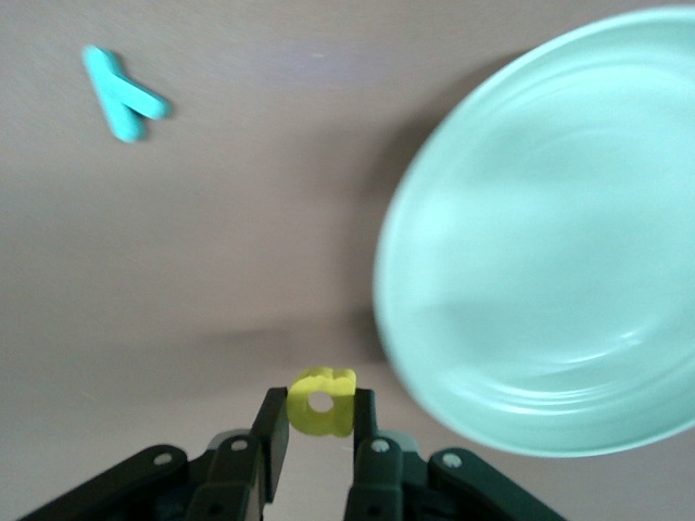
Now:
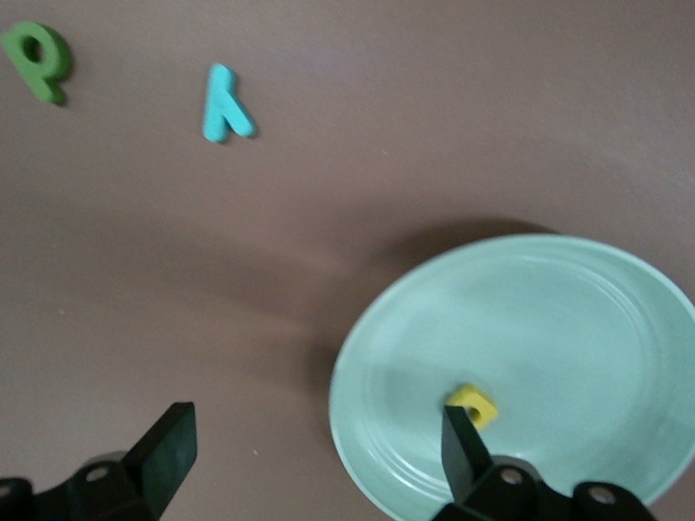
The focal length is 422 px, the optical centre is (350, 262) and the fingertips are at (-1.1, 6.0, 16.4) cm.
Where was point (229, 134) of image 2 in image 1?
[144, 123]
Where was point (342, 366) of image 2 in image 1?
[392, 322]
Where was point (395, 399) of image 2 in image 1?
[472, 334]
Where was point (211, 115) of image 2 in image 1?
[111, 110]
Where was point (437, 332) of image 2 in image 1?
[478, 238]
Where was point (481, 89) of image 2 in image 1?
out of view
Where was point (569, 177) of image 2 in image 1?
out of view
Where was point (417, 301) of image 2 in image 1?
[436, 210]
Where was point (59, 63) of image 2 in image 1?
out of view
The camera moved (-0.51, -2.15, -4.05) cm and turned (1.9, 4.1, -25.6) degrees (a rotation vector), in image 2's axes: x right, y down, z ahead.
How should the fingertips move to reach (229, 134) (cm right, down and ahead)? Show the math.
Match in image 1: (144, 123)
Lens distortion: small
Without the rotation = (144, 123) rotated by (-1.9, -4.1, 25.6) degrees = (190, 51)
Disparity in y = 51 - 134 = -83 px
Pixels from centre = 51 - 262 = -211 px
Depth = (focal length * move down - pixels from centre * move ahead) / disparity = (422 * (-2.15) - (-211) * (-4.05)) / (-83) = (-907.3 - 854.55) / (-83) = -1761.85 / (-83) = 21.2 cm
Right of the camera = (x - centre x) * depth / focal length = (229 - 350) * 21.2 / 422 = -6.1 cm
Down from the camera = (y - centre y) * depth / focal length = (134 - 262) * 21.2 / 422 = -6.4 cm
Offset = (right, down, depth) - fingertips = (-6.1, -6.4, 21.2) - (-1.1, 6.0, 16.4) = (-5.0, -12.4, 4.8) cm
Between the fingers? no
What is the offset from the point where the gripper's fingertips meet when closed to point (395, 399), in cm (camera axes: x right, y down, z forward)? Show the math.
Match in image 1: (472, 334)
Lens distortion: small, but there's too little parallax to triangulate reliably
Depth ~ 24.7 cm
Right of the camera = (x - centre x) * depth / focal length = (395 - 350) * 24.7 / 422 = 2.6 cm
Down from the camera = (y - centre y) * depth / focal length = (399 - 262) * 24.7 / 422 = 8.0 cm
Offset = (right, down, depth) - fingertips = (2.6, 8.0, 24.7) - (-1.1, 6.0, 16.4) = (3.7, 2.0, 8.3) cm
Between the fingers? no
